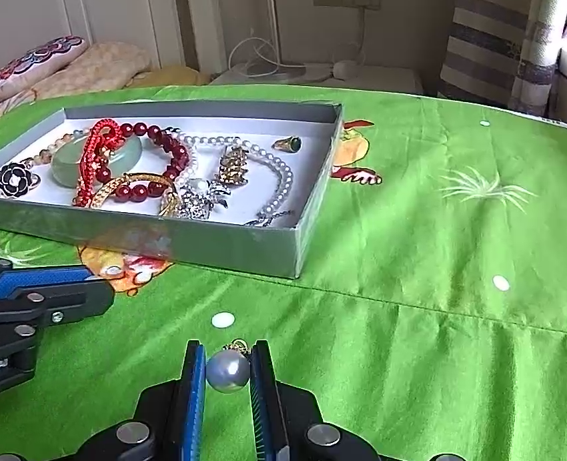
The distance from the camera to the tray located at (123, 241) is 222 mm.
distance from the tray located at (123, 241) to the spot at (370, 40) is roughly 987 mm
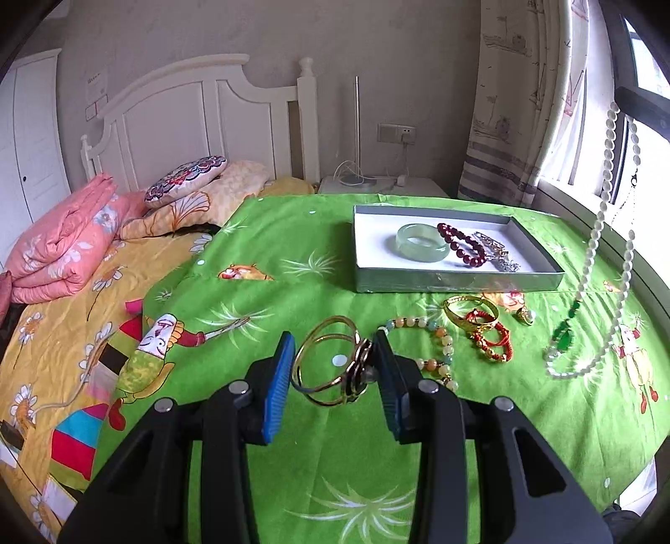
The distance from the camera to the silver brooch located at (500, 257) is 303 mm.
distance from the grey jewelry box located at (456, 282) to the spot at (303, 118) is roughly 983 mm
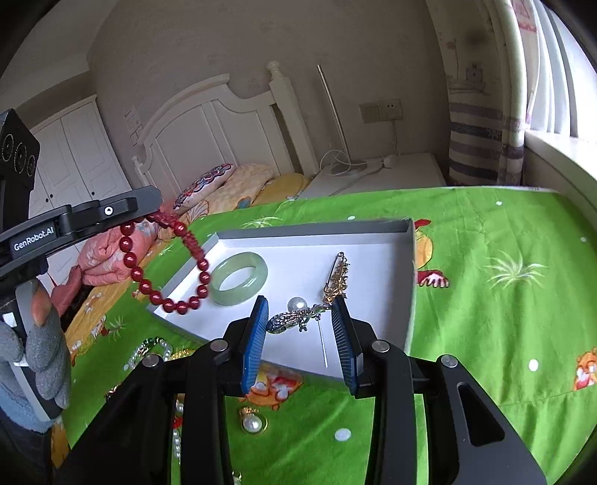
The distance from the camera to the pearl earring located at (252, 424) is 125 mm.
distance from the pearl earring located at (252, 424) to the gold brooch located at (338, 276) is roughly 155 mm
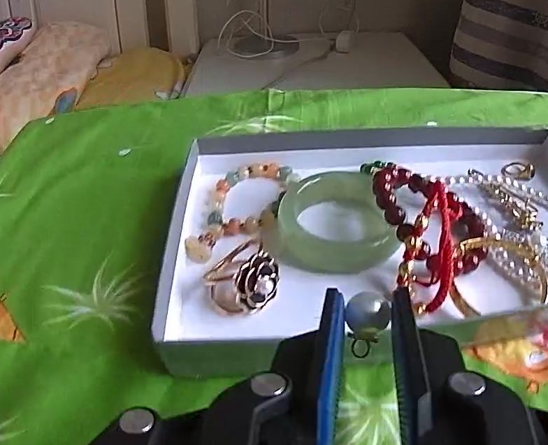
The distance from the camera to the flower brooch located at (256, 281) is 214 mm.
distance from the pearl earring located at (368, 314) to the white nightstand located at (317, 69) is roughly 780 mm
